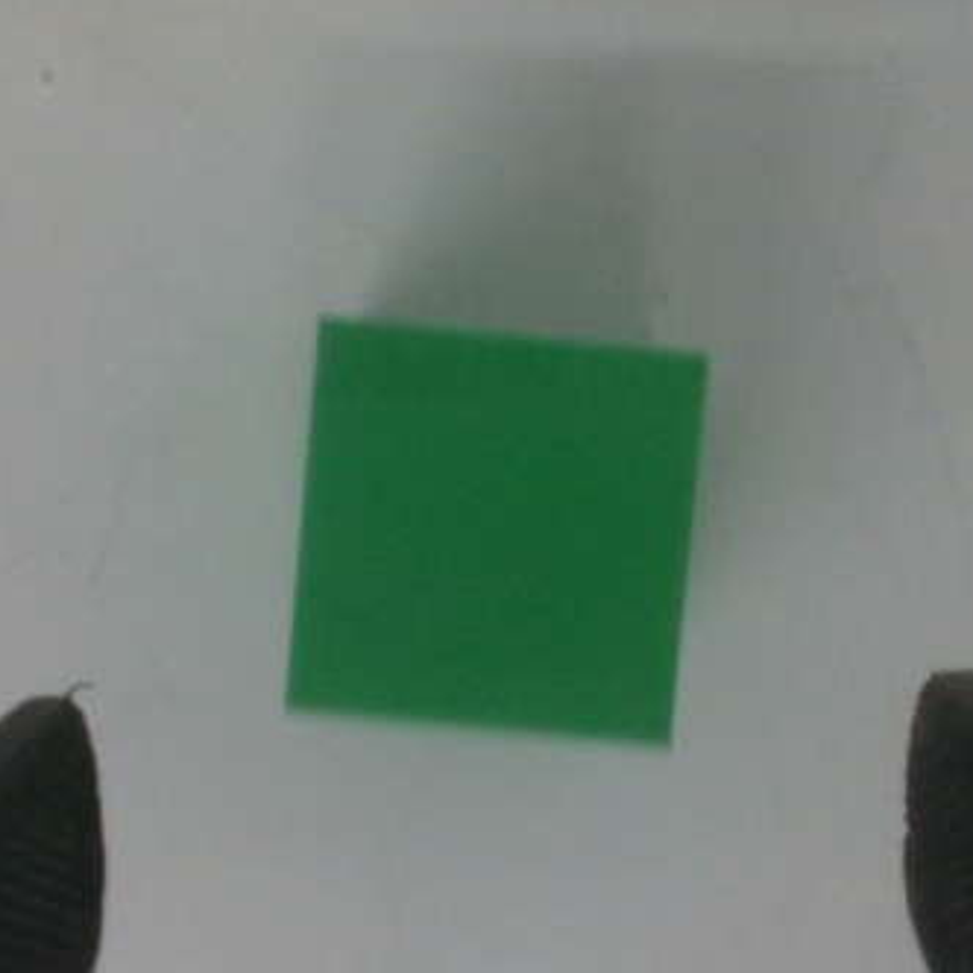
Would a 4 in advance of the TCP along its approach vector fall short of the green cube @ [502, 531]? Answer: no
